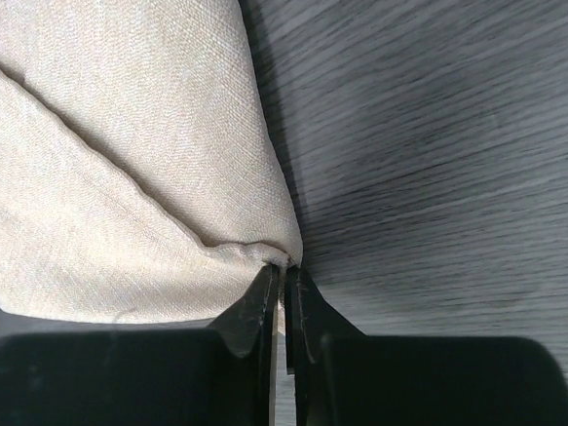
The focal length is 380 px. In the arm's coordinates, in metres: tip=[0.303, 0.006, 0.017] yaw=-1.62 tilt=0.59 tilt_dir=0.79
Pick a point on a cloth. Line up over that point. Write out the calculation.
Cloth: pixel (136, 205)
Going straight down, the gripper lands at: (290, 274)
Error right in the picture ≈ -0.068 m
Error up in the picture ≈ 0.021 m
Picture right, in the arm's axes = (cos(yaw), sin(yaw)) = (cos(-1.62), sin(-1.62)) = (-0.049, -0.999)
Picture up, in the arm's axes = (-sin(yaw), cos(yaw)) = (0.999, -0.049)
Move = error right × picture right + error up × picture up = -0.068 × (-0.049, -0.999) + 0.021 × (0.999, -0.049) = (0.024, 0.067) m
New position = tip + move = (0.303, 0.006) + (0.024, 0.067) = (0.327, 0.073) m
Length of the move = √(0.024² + 0.067²) = 0.071 m
Lined up already (within 0.02 m)? 0.071 ≥ 0.02, so no
